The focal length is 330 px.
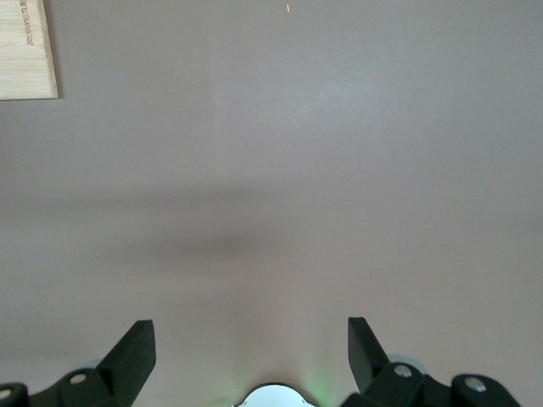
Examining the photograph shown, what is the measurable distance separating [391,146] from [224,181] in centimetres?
31.4

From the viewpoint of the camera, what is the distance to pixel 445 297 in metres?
0.657

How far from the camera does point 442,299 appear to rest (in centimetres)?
65.8

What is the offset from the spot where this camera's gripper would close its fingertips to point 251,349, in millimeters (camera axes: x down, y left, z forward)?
(244, 35, 521)

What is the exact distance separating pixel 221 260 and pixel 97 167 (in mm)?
290

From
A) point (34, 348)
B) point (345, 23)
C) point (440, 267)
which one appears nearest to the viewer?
point (345, 23)

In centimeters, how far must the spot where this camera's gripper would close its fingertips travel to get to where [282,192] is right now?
46.1

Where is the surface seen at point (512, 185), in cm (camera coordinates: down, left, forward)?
(-3.7, -44.7, 61.0)

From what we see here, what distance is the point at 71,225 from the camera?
24.93 inches

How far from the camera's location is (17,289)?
66.1cm

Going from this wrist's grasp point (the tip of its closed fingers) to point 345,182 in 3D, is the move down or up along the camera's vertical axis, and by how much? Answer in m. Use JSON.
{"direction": "up", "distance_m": 0.101}

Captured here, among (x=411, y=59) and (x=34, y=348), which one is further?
(x=34, y=348)

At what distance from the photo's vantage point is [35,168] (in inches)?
24.05

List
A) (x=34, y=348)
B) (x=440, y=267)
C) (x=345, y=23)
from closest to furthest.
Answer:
(x=345, y=23) → (x=440, y=267) → (x=34, y=348)

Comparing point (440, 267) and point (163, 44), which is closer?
point (163, 44)

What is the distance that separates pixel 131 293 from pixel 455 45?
2.494 ft

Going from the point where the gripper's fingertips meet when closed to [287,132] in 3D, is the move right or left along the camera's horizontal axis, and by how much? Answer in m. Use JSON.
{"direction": "right", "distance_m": 0.035}

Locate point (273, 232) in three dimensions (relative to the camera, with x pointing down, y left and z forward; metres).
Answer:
(0.054, 0.000, 0.633)

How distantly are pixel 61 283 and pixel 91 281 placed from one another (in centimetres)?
6.2

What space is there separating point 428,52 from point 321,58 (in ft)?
0.613

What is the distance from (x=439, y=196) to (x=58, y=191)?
2.364ft

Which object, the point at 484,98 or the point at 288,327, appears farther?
the point at 288,327

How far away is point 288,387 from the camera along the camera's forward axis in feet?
2.307

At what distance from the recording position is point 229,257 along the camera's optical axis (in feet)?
2.113

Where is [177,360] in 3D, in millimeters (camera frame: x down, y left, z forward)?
(331, 203, 691)

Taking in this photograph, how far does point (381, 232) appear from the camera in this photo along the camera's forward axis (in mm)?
631

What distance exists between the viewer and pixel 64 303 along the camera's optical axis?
0.667 m
